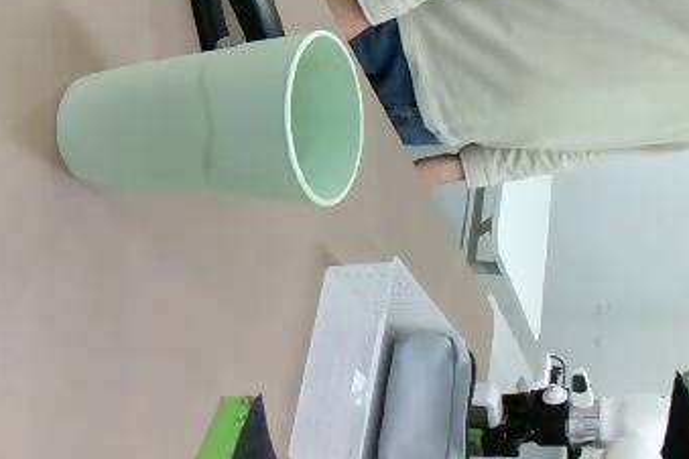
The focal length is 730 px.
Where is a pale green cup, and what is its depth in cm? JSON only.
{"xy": [257, 118], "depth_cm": 32.5}
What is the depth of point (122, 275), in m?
0.439
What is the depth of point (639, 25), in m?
0.826
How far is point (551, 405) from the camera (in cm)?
108.1
